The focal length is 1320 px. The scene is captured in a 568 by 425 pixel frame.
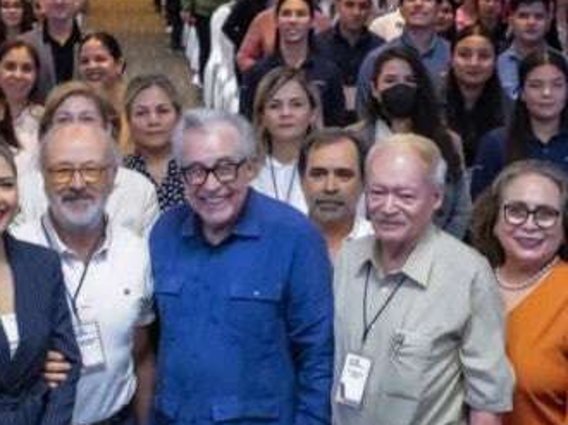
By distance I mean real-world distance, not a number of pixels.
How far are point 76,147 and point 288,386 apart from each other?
0.77 m

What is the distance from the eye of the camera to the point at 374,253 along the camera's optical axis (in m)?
3.12

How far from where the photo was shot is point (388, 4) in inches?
423

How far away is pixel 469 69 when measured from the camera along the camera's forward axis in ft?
19.4

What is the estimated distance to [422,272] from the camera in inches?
117

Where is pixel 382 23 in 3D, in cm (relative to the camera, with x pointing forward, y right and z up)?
(842, 62, 119)

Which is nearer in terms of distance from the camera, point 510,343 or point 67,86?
point 510,343

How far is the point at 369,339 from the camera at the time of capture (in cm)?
302

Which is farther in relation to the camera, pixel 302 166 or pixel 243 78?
pixel 243 78

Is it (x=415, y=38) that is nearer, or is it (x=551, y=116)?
(x=551, y=116)

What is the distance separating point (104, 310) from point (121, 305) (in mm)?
45

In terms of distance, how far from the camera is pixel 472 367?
2931mm

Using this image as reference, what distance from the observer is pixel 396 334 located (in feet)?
9.74

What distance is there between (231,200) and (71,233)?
1.37ft

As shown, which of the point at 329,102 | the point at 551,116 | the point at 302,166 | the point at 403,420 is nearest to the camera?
the point at 403,420

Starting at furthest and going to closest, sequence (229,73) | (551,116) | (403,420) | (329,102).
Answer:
(229,73), (329,102), (551,116), (403,420)

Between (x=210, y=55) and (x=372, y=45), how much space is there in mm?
3235

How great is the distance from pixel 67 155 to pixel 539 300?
1.17 meters

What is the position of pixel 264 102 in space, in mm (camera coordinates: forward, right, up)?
(4586, -69, 380)

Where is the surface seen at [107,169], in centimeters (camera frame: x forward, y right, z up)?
(326, -44, 11)

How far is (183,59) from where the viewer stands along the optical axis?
1367 cm

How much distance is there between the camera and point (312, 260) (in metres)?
3.15

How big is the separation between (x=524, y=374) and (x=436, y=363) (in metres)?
0.25
